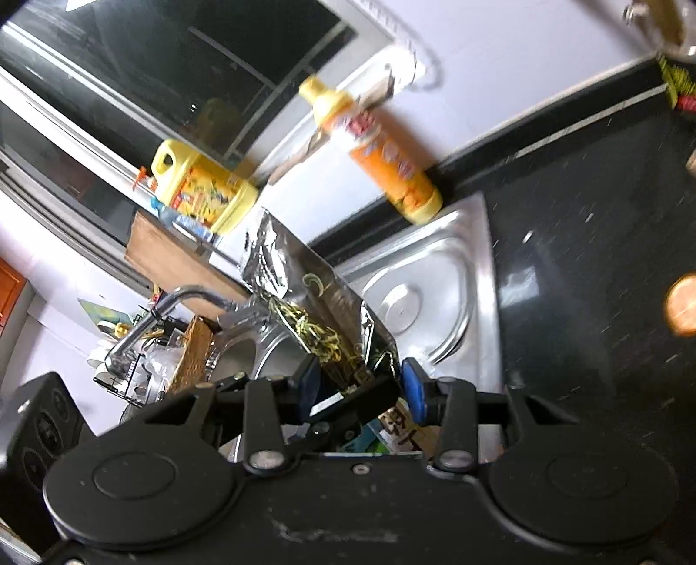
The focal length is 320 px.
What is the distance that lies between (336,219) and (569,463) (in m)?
0.52

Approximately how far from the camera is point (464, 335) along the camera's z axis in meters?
0.31

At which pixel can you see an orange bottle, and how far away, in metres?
(383, 152), 0.359 metres

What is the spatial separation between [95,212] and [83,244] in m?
0.18

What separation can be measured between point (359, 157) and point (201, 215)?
398 millimetres

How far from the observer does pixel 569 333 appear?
0.22 m

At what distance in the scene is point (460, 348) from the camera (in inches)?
12.15

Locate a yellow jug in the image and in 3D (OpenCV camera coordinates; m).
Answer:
[205,191], at (-0.295, -0.180, 0.547)

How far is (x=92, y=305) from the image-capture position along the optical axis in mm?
1261

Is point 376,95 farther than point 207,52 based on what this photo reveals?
No

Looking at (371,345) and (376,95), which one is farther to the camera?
(376,95)

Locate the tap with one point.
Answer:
(161, 313)

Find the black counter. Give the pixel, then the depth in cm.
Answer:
(587, 270), 22.5 cm

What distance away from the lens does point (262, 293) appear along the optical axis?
0.17 meters

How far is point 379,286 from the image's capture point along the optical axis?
46.8 centimetres

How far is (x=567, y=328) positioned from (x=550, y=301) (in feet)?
0.10

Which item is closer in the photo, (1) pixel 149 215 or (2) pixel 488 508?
(2) pixel 488 508

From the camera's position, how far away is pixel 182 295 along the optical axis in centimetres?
59.2

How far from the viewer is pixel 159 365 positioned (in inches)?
33.62

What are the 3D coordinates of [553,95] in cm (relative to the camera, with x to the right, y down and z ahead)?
(23.1, -22.7, 28.4)

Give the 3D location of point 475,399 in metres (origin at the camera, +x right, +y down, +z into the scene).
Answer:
(0.032, 0.031, 0.082)
